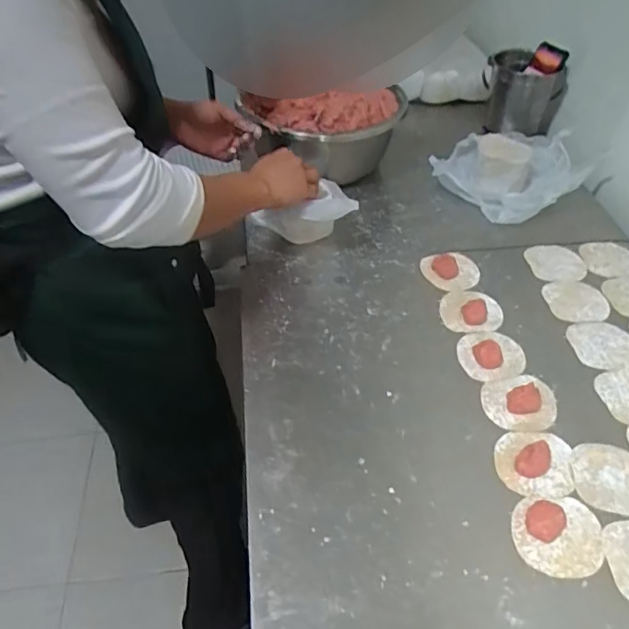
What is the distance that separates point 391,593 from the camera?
49.3cm

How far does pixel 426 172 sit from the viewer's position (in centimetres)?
102.1

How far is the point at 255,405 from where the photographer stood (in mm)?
636

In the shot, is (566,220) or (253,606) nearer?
(253,606)

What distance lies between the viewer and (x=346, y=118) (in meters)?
0.904

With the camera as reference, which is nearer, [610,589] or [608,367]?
[610,589]

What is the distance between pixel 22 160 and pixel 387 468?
0.463 meters

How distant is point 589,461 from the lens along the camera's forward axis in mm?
588

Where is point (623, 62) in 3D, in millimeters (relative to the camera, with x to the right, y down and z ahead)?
(497, -405, 889)

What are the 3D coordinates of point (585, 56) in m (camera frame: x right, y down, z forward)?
(0.475, -0.453, 0.969)

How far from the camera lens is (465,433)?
60.9 centimetres

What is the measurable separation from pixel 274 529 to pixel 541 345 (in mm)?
401

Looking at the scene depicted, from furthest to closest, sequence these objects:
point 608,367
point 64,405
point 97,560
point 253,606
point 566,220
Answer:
point 64,405
point 97,560
point 566,220
point 608,367
point 253,606

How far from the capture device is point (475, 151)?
0.948 meters

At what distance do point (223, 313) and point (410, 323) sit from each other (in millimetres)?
318

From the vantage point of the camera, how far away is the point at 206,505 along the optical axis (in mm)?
1089

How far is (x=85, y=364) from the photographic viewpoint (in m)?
0.764

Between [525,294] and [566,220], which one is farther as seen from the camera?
[566,220]

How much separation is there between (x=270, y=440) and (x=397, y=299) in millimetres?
276

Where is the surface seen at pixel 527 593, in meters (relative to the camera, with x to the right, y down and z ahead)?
(0.191, 0.249, 0.494)

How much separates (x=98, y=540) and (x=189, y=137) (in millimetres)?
983

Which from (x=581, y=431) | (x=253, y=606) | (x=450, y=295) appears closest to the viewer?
(x=253, y=606)

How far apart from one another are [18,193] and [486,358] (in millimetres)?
556
